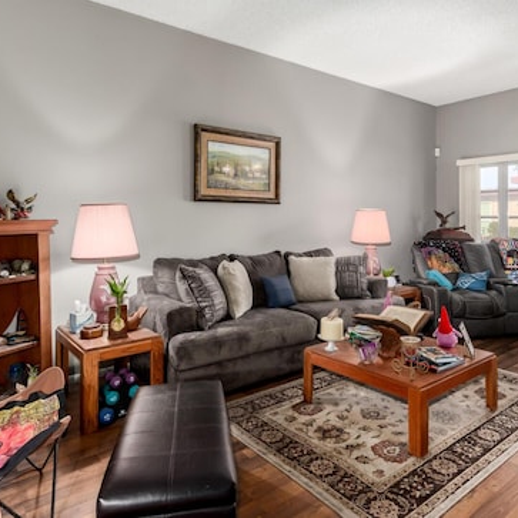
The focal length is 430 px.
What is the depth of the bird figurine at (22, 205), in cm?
269.5
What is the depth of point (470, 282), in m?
4.629
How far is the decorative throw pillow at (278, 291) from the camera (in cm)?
364.3
